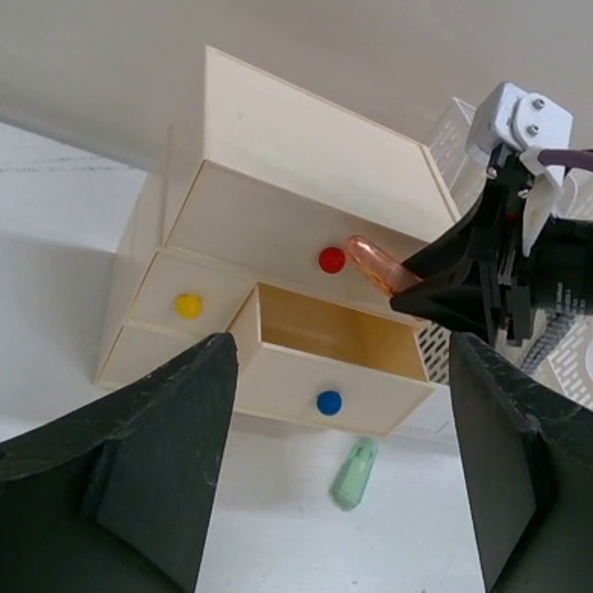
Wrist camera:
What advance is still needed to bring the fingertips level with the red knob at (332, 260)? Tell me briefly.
That'd be 19.9cm.
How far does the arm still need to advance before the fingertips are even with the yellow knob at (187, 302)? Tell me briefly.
Still 17.9cm.
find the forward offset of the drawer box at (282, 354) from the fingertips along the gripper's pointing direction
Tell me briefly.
13.5cm.
